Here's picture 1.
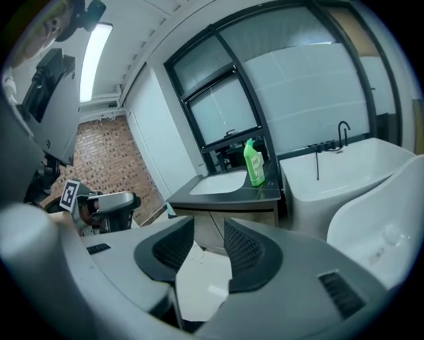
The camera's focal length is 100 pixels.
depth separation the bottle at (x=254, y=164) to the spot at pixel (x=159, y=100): 0.675 meters
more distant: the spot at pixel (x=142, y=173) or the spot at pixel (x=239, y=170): The spot at pixel (x=142, y=173)
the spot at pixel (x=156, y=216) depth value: 1.948 meters
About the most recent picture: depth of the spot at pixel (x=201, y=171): 0.965 meters
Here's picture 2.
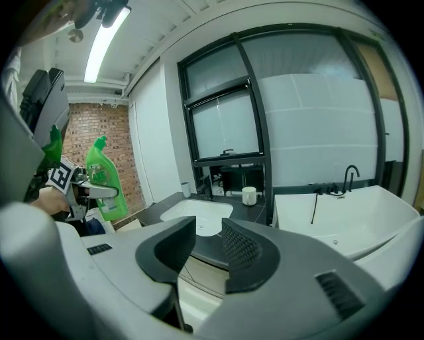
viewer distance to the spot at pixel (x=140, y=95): 1.298 meters
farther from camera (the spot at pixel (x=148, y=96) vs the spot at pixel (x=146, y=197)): The spot at pixel (x=146, y=197)
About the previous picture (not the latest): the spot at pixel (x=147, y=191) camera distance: 1.942 meters
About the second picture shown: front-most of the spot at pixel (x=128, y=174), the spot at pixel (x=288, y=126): The spot at pixel (x=288, y=126)
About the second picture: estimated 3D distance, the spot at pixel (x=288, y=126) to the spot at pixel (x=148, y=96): 1.882 meters
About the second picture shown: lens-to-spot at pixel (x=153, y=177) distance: 1.508 meters
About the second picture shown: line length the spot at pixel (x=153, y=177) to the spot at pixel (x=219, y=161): 1.131 meters
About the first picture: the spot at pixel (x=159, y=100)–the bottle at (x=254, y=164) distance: 1.465 meters
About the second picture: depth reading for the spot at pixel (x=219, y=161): 1.173 meters
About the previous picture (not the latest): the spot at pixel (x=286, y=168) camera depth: 0.844 meters
